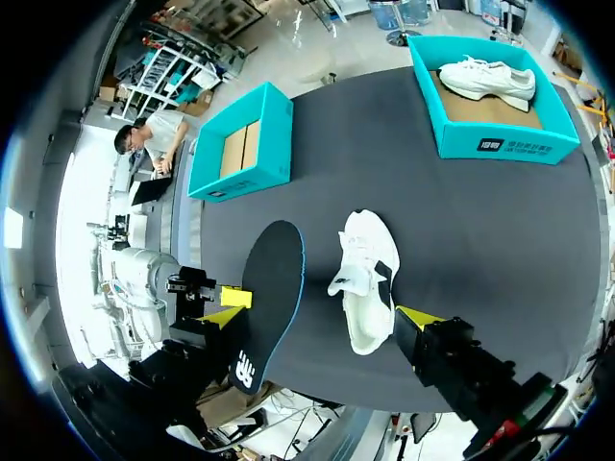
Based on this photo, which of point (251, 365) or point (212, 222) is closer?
point (251, 365)

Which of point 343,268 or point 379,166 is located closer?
point 343,268

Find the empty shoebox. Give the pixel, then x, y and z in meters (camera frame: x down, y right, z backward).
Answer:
(245, 177), at (-0.156, -0.203, -0.489)

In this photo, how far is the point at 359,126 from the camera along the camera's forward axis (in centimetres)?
46.5

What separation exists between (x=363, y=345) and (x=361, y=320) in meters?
0.05

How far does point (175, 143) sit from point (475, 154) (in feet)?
5.29

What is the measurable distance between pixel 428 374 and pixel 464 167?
1.470 feet

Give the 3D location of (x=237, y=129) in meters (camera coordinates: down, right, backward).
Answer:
(-0.427, -0.338, -0.672)

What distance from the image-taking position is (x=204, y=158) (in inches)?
25.09

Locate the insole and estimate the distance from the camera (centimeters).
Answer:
(274, 289), 23.4 centimeters

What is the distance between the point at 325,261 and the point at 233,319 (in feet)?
1.33

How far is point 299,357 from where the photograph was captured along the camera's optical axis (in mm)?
514

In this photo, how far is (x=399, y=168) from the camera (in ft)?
1.38

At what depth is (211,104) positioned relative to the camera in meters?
2.40

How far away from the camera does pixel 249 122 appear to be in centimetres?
64.0

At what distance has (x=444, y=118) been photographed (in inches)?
9.87

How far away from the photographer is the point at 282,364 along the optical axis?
53.9 cm

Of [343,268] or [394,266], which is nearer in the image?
[343,268]

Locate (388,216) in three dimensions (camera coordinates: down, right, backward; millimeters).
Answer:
(-44, 146, -429)
